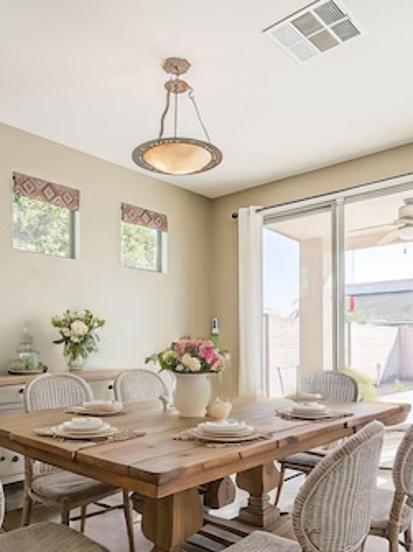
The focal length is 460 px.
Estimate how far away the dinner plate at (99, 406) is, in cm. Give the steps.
Opposite edges: (80, 407), (123, 407)
True size ≈ 22.3 cm
Size in pixels = 123 - 80 = 43 px
Distance = focal length × true size / size in pixels = 460 × 22.3 / 43 = 238.6 cm
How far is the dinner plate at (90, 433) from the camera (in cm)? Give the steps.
Opposite edges: (53, 431), (119, 431)
True size ≈ 26.2 cm
Size in pixels = 119 - 53 = 66 px
Distance = focal length × true size / size in pixels = 460 × 26.2 / 66 = 182.6 cm
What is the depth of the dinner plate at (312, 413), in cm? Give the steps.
Opposite edges: (290, 413), (330, 414)
True size ≈ 19.7 cm
Size in pixels = √((330 - 290)² + (414 - 413)²) = 40 px
Distance = focal length × true size / size in pixels = 460 × 19.7 / 40 = 226.6 cm
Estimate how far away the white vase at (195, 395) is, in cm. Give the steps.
Opposite edges: (192, 373), (192, 417)
True size ≈ 22.1 cm
Size in pixels = 417 - 373 = 44 px
Distance = focal length × true size / size in pixels = 460 × 22.1 / 44 = 231.0 cm
